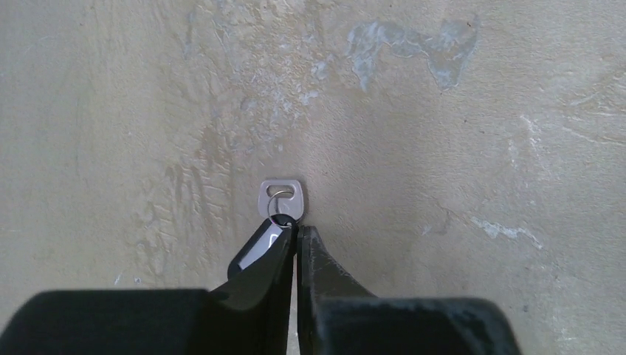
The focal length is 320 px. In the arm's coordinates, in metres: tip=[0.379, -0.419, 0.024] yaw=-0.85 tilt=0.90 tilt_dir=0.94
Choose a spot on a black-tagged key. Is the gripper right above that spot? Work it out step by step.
Black-tagged key: pixel (253, 243)
Spot straight below the gripper: (305, 230)
Error right in the picture ≈ -0.025 m
Error up in the picture ≈ -0.007 m
Picture right, in the arm's axes = (cos(yaw), sin(yaw)) = (cos(-0.85), sin(-0.85)) = (0.660, -0.751)
Picture up, in the arm's axes = (-sin(yaw), cos(yaw)) = (0.751, 0.660)
Move = error right × picture right + error up × picture up = -0.025 × (0.660, -0.751) + (-0.007) × (0.751, 0.660) = (-0.022, 0.014) m
New position = tip + move = (0.379, -0.419) + (-0.022, 0.014) = (0.357, -0.405) m
Distance to move = √((-0.022)² + 0.014²) = 0.026 m
Lined up (within 0.02 m)? 0.026 ≥ 0.02, so no
